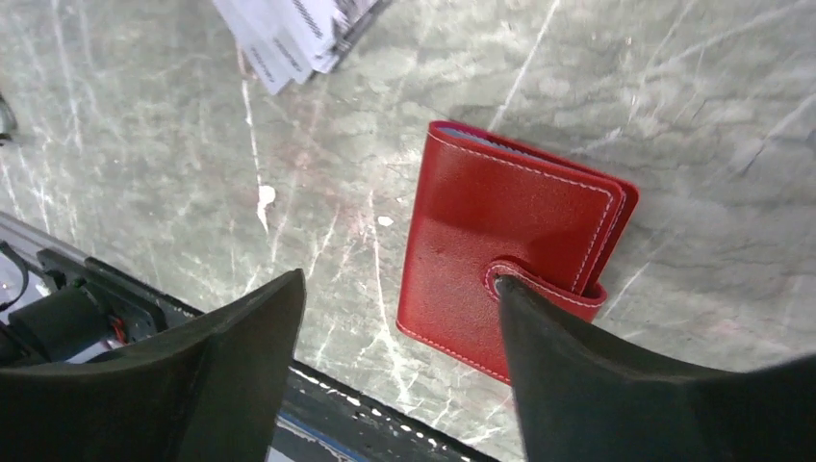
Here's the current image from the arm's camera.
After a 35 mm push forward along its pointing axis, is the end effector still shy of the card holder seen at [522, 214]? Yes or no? No.
